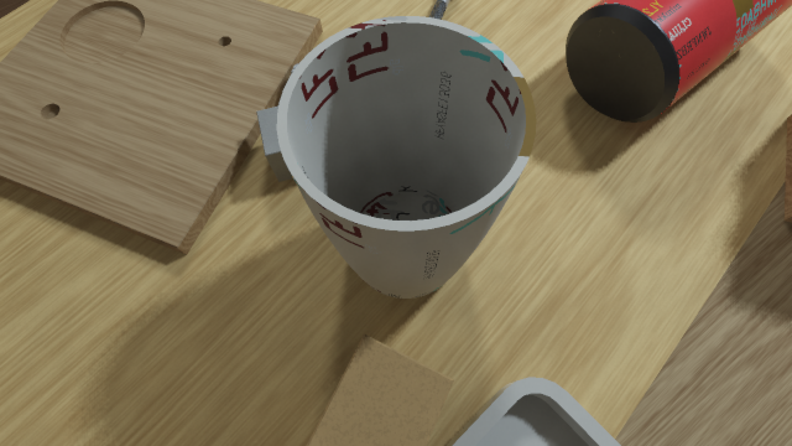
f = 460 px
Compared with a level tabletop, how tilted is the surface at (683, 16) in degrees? 18
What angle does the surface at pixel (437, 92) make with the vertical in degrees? 3
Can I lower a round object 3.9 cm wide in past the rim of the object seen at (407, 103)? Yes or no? Yes.
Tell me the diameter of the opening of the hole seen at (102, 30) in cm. 5.2
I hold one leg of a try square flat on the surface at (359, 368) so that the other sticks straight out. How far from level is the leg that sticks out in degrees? 90
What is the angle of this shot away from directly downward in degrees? 23
